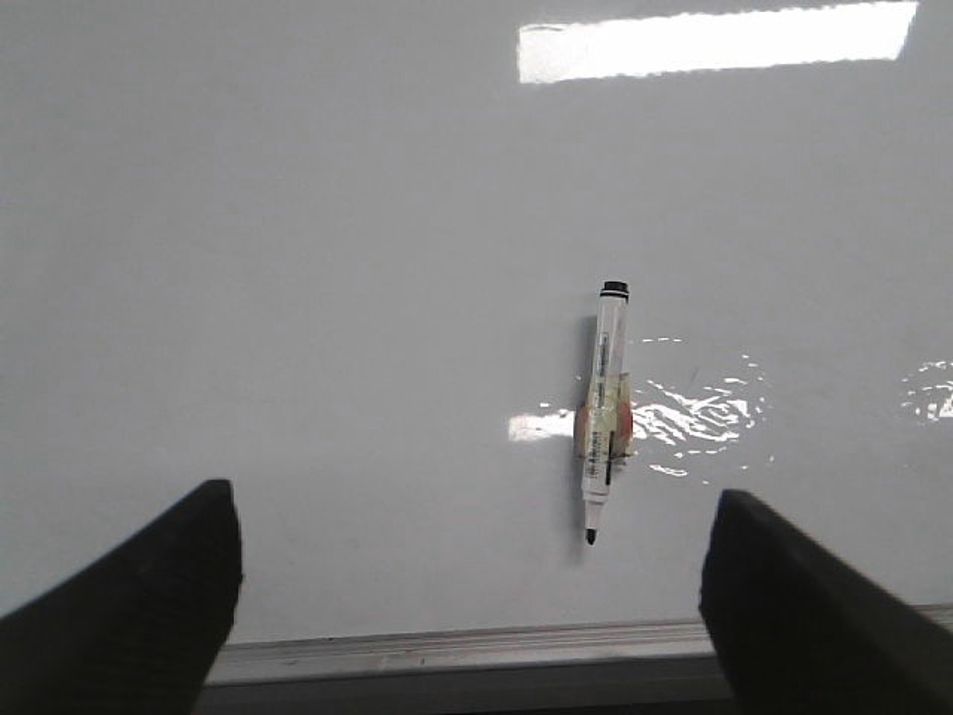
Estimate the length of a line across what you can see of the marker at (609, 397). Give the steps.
Physical span ≈ 13.1 cm
Edges: (598, 530), (619, 282)
Span in the image = √((619 − 598)² + (530 − 282)²) = 249 px
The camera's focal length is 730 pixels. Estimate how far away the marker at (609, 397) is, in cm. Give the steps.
Depth = focal length × physical span / span in the image = 730 × 13.1 / 249 = 38.4 cm
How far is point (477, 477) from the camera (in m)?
0.40
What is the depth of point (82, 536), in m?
0.39
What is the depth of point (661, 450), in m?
0.41
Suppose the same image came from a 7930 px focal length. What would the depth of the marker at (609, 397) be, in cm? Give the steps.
Depth = focal length × physical span / span in the image = 7930 × 13.1 / 249 = 417.2 cm
